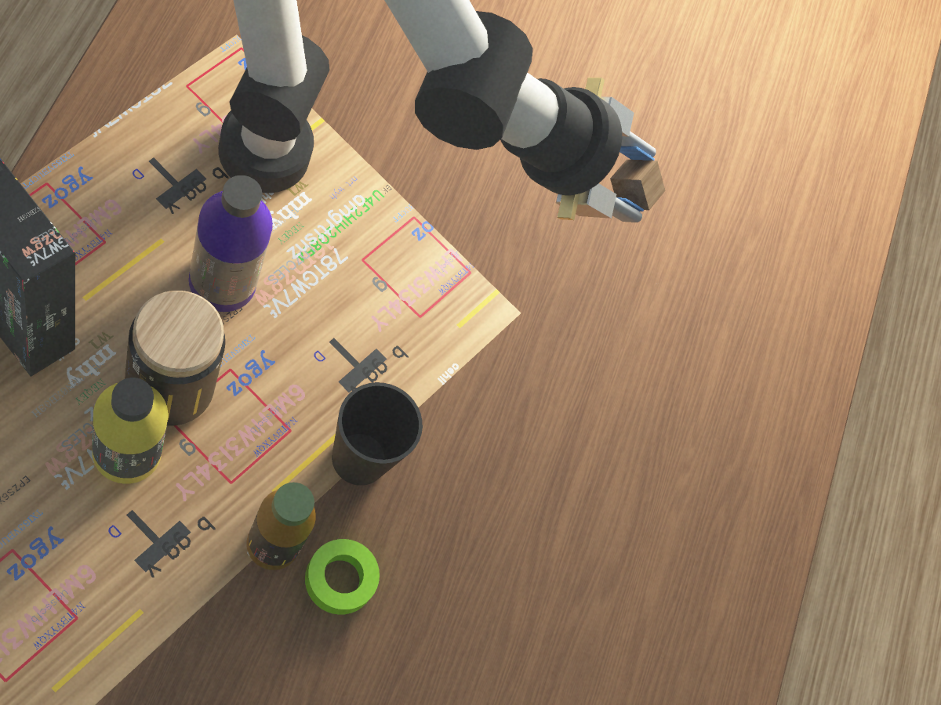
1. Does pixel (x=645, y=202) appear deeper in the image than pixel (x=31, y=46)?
no
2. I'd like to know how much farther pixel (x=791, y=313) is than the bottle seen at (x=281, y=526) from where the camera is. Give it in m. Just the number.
0.31
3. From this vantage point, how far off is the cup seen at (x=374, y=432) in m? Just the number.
1.19
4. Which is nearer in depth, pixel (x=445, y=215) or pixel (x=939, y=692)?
pixel (x=445, y=215)
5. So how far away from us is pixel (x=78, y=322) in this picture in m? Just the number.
1.18
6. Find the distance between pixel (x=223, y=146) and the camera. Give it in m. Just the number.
1.24
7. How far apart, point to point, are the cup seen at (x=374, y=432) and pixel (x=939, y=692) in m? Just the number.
1.36
